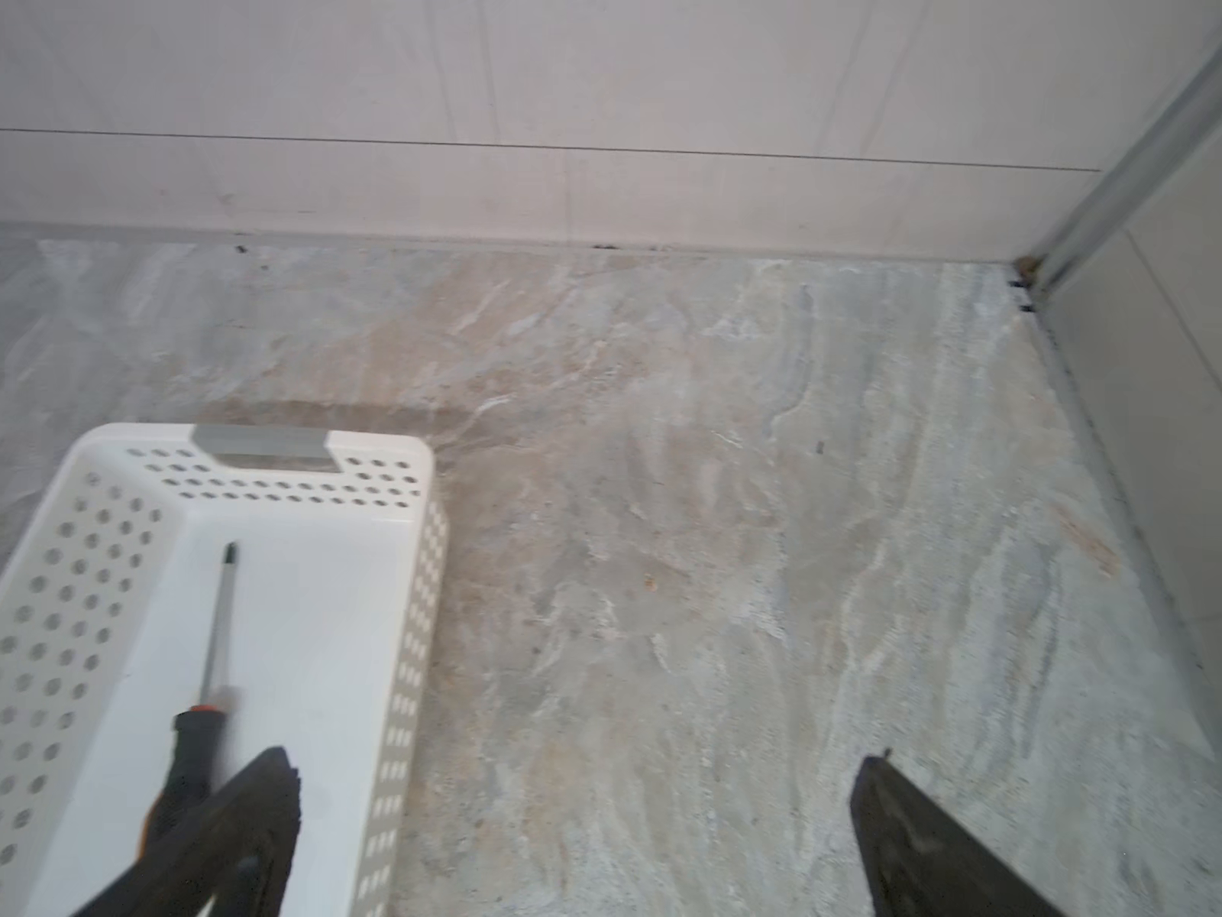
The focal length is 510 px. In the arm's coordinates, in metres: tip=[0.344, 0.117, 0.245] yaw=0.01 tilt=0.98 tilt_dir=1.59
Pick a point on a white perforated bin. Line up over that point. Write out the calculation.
White perforated bin: at (27, 781)
Where the gripper would land: (596, 786)
Error right in the picture ≈ -0.302 m
Error up in the picture ≈ 0.003 m
Picture right, in the arm's axes = (cos(yaw), sin(yaw)) = (cos(0.01), sin(0.01)) = (1.000, 0.010)
Picture up, in the arm's axes = (-sin(yaw), cos(yaw)) = (-0.010, 1.000)
Move = error right × picture right + error up × picture up = -0.302 × (1.000, 0.010) + 0.003 × (-0.010, 1.000) = (-0.302, 0.000) m
New position = tip + move = (0.344, 0.117) + (-0.302, 0.000) = (0.042, 0.117) m
Length of the move = √((-0.302)² + 0.000²) = 0.302 m
Lined up to begin with (within 0.02 m)? 0.302 ≥ 0.02, so no
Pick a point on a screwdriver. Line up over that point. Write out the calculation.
Screwdriver: at (200, 720)
Where the gripper would land: (596, 786)
Error right in the picture ≈ -0.231 m
Error up in the picture ≈ 0.032 m
Picture right, in the arm's axes = (cos(yaw), sin(yaw)) = (cos(0.01), sin(0.01)) = (1.000, 0.010)
Picture up, in the arm's axes = (-sin(yaw), cos(yaw)) = (-0.010, 1.000)
Move = error right × picture right + error up × picture up = -0.231 × (1.000, 0.010) + 0.032 × (-0.010, 1.000) = (-0.231, 0.030) m
New position = tip + move = (0.344, 0.117) + (-0.231, 0.030) = (0.113, 0.147) m
Length of the move = √((-0.231)² + 0.030²) = 0.233 m
Lined up to begin with (within 0.02 m)? 0.233 ≥ 0.02, so no
